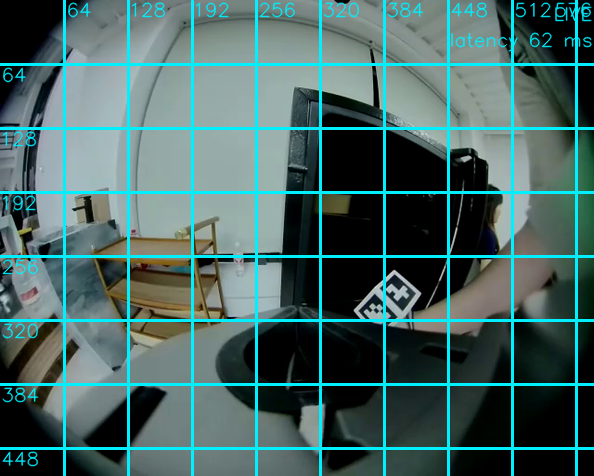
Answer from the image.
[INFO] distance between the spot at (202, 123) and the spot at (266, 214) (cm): 74.9
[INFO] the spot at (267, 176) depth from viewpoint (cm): 85.2
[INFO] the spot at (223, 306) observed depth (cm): 82.0
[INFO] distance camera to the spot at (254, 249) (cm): 96.6
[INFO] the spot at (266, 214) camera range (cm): 91.9
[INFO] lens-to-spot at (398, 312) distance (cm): 17.3
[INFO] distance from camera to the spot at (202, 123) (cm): 65.0
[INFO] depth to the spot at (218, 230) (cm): 87.1
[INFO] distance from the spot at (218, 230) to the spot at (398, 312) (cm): 98.5
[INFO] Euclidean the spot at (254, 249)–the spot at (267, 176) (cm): 49.3
